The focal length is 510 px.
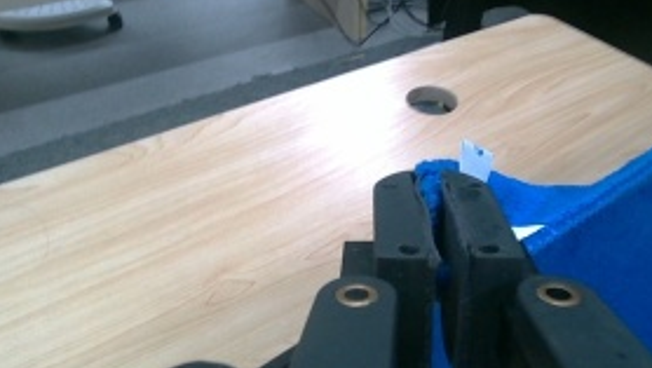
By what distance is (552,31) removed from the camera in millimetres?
587

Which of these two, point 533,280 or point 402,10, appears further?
point 402,10

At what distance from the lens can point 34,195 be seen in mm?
402

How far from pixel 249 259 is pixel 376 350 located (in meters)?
0.296

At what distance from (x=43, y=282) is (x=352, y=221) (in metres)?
0.205

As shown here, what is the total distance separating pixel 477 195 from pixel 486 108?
0.399 meters

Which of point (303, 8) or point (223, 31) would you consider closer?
point (223, 31)

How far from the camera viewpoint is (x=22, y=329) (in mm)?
317

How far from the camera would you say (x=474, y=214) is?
0.090m

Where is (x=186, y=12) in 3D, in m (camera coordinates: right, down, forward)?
(-0.512, -0.636, 1.948)

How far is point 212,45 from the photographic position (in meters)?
1.765

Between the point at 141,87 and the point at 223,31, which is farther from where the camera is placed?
the point at 223,31

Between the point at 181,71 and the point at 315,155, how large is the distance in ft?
4.401

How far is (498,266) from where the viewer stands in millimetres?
75

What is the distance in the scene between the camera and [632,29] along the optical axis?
1.204 metres

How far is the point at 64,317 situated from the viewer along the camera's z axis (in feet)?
1.056

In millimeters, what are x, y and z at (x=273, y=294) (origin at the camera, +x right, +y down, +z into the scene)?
(-33, 70, 327)

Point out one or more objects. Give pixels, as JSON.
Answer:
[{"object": "small white tag", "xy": [477, 158]}]
